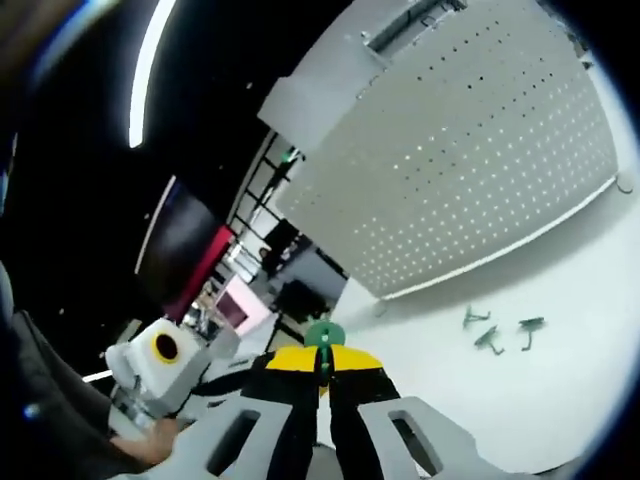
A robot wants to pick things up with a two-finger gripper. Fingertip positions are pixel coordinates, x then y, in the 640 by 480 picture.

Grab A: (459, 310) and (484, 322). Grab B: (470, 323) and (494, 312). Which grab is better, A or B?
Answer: A

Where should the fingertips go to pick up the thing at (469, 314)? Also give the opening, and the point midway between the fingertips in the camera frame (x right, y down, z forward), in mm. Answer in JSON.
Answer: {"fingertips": [[458, 322], [480, 311]], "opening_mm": 45, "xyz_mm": [247, 117, 283]}

